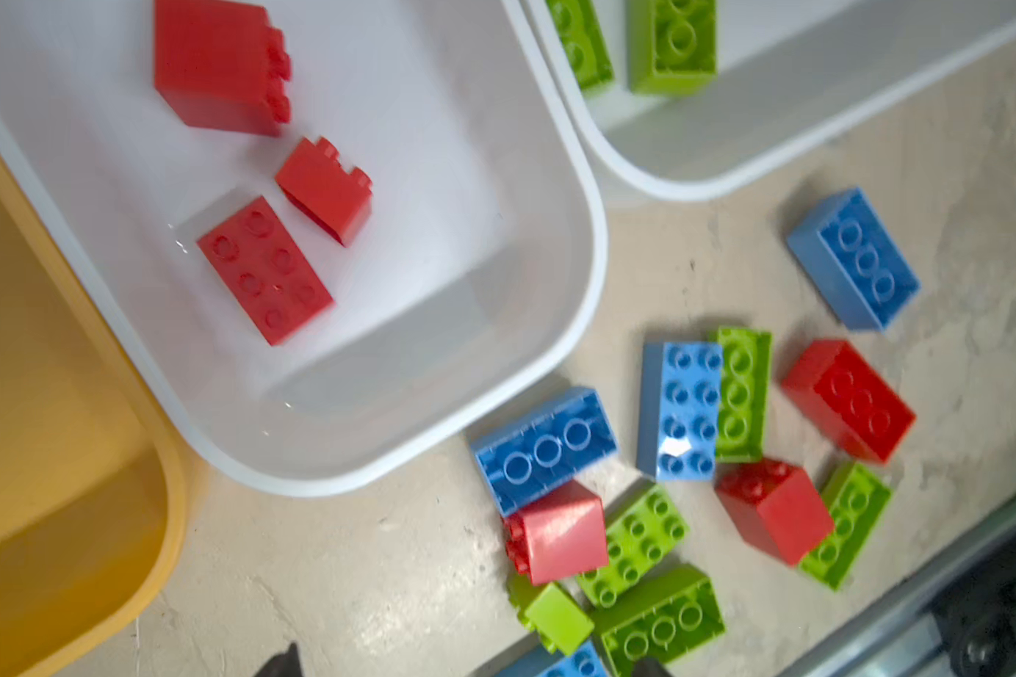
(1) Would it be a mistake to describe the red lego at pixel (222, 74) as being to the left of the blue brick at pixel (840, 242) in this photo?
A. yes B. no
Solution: B
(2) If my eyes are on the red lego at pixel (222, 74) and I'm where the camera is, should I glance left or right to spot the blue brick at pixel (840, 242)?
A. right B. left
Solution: A
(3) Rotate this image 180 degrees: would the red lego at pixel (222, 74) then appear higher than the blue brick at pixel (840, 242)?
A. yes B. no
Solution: B
